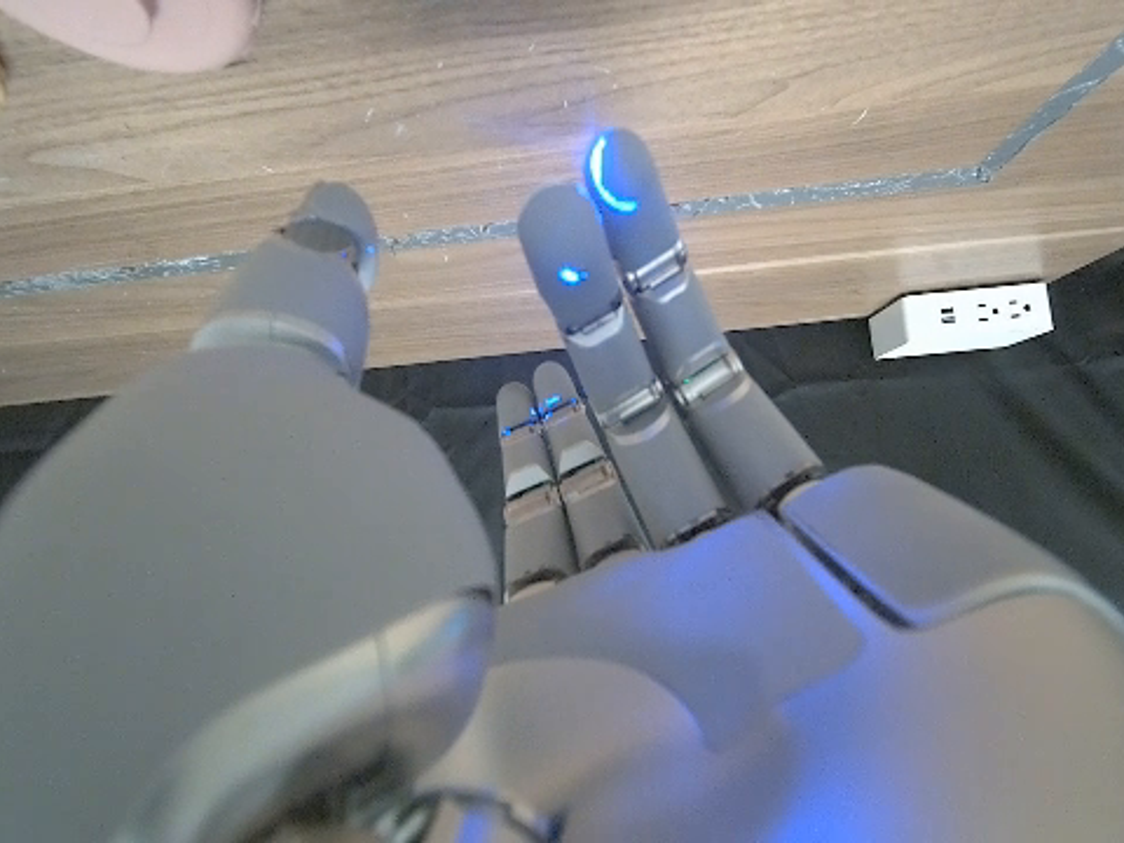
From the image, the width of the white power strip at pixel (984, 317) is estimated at 2 in.
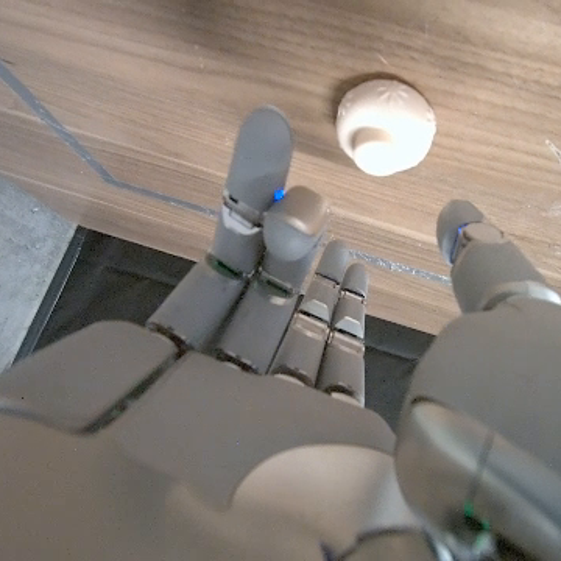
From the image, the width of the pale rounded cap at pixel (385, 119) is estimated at 2 in.
